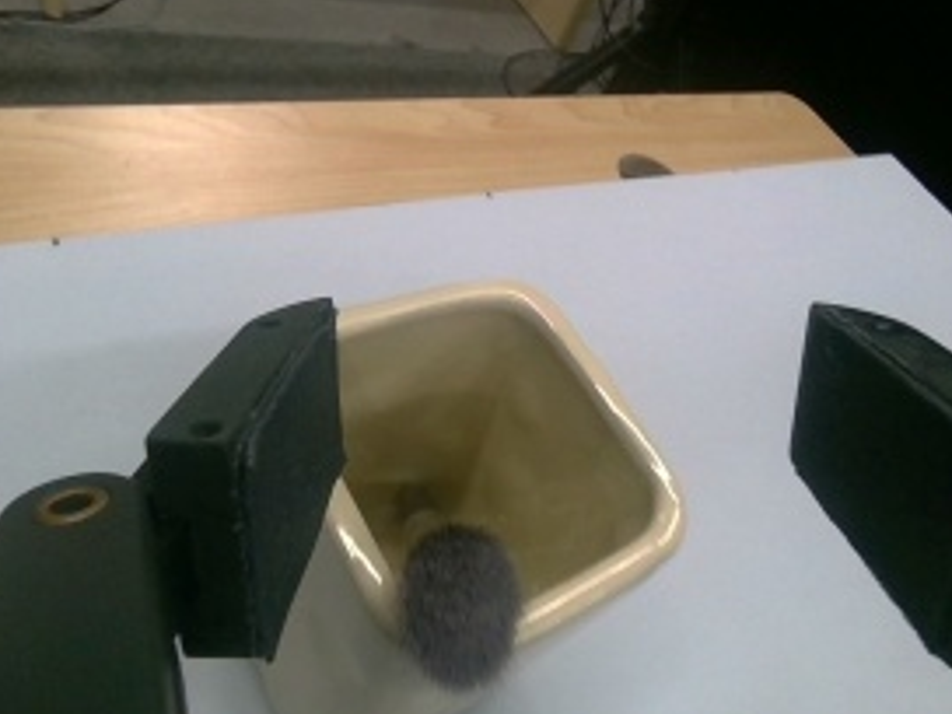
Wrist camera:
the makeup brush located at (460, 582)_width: 1.8 cm
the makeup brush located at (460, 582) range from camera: 11.8 cm
